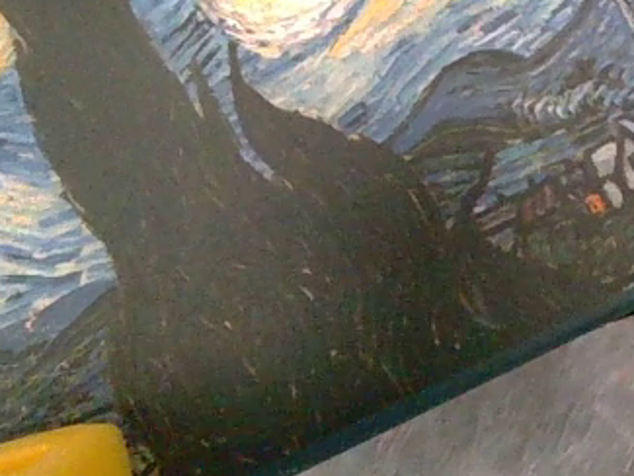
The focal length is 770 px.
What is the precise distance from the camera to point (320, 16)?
9.8 centimetres

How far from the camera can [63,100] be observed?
0.336 feet

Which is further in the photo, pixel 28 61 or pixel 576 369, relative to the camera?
pixel 576 369

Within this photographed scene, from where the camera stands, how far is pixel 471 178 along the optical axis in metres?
0.10

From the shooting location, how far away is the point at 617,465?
0.17 metres

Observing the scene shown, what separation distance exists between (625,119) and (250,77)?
49mm

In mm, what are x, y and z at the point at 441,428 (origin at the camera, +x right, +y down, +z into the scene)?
(28, 42, 173)

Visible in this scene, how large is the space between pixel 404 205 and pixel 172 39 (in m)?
0.04

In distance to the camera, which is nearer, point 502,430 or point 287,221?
point 287,221

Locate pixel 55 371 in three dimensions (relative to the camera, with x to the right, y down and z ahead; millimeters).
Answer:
(-33, 17, 105)

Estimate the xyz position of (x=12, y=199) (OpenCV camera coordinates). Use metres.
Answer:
(-0.038, -0.005, 0.104)

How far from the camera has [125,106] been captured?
0.333ft

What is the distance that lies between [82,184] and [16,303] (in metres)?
0.02

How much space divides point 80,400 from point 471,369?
5.0 centimetres

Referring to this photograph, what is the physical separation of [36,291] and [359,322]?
4.1 centimetres

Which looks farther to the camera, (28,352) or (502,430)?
(502,430)

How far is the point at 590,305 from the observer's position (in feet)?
0.31

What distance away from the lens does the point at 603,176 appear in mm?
95

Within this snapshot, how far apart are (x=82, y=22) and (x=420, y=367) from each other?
0.06 m

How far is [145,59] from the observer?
0.331 feet

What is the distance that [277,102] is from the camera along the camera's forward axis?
9.9 cm
